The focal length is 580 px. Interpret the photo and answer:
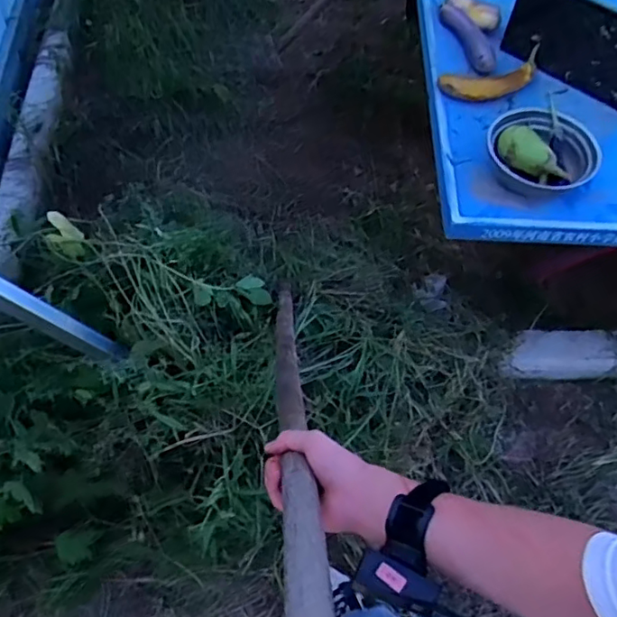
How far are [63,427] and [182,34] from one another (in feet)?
4.879

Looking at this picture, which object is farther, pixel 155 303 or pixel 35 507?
pixel 35 507

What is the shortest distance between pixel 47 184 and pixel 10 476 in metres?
0.924

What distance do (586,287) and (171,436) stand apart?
1185mm

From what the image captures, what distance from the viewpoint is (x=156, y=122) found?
6.026 ft

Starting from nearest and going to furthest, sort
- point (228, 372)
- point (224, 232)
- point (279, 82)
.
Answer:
point (228, 372), point (224, 232), point (279, 82)

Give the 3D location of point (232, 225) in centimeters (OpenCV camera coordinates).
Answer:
(-15.6, -17.1, 119.2)

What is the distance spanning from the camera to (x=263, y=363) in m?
1.055

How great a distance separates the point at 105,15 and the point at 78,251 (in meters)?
1.260

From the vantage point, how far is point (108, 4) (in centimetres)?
200.0

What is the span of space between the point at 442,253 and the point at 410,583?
1.348 meters

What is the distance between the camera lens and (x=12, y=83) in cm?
177.3

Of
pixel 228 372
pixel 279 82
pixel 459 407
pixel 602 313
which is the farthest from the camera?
pixel 279 82

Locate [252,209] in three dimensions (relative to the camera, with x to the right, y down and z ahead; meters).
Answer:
(-0.170, -0.299, 1.759)

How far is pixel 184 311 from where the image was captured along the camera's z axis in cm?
108.7

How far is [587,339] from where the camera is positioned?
58.48 inches

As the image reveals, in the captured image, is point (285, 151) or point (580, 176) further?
point (285, 151)

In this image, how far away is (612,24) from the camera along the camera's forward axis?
3.750 ft

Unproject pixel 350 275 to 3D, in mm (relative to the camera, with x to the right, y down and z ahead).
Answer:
(97, -76, 1344)

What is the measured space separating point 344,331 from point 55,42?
1.450 m

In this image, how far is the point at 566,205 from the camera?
1.126 metres

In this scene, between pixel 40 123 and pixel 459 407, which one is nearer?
pixel 459 407

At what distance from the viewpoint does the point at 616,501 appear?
1376 millimetres
